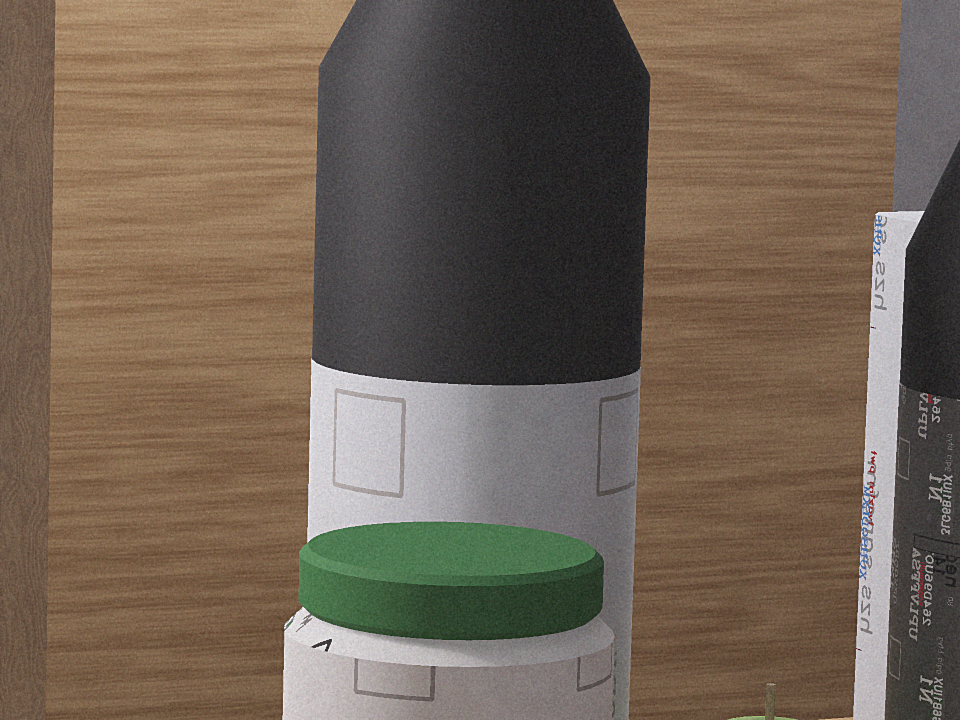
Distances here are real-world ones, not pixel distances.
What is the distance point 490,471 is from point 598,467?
0.104 feet

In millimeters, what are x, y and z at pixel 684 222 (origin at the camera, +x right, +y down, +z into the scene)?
(140, -94, 2611)

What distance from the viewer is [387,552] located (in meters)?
0.89

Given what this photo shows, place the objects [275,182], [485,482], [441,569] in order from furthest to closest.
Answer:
[275,182], [485,482], [441,569]

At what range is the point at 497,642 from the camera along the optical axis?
0.87m

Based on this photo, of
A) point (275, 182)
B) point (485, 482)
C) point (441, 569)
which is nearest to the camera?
point (441, 569)

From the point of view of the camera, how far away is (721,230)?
2.62 meters

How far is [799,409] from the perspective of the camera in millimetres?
2667

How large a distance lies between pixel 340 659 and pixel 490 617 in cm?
3.6

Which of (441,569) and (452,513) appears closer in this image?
(441,569)

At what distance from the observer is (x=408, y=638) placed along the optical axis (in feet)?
2.86

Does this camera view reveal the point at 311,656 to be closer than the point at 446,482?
Yes

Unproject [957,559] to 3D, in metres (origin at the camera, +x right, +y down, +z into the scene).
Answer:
(0.128, 0.053, 1.023)

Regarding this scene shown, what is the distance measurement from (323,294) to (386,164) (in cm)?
4.5

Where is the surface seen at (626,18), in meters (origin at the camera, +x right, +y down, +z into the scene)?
(0.098, -0.229, 2.572)

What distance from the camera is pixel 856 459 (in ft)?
8.83

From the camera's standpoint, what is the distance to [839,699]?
8.899 feet

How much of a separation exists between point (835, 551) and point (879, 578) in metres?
1.55

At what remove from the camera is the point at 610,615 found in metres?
1.01

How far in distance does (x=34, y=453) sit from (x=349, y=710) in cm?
162.6

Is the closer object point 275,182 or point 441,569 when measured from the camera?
point 441,569

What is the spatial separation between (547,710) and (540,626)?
0.063 ft

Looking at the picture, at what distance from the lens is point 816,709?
8.878 ft
